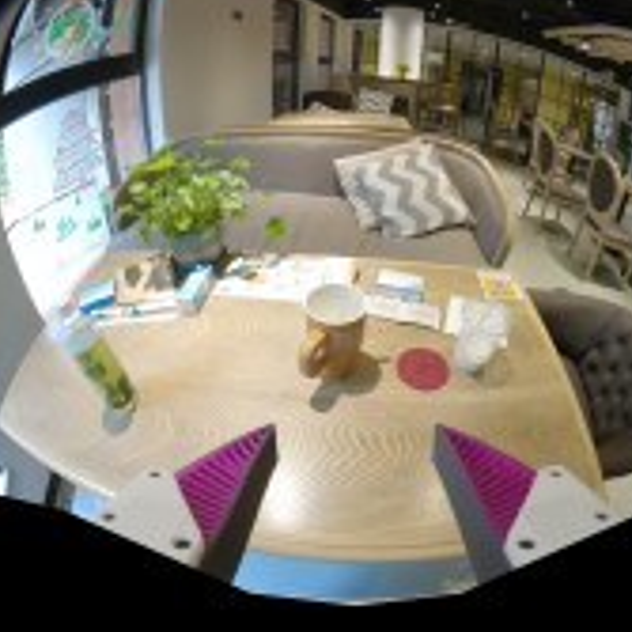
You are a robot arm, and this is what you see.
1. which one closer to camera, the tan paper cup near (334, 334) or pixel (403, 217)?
the tan paper cup near (334, 334)
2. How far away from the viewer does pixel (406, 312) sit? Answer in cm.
~61.9 cm
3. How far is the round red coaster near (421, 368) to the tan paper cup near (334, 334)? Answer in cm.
~18.2 cm
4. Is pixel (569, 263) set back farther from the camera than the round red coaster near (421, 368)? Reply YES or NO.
YES
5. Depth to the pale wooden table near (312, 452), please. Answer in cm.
~42.1 cm
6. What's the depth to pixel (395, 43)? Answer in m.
~3.518 m
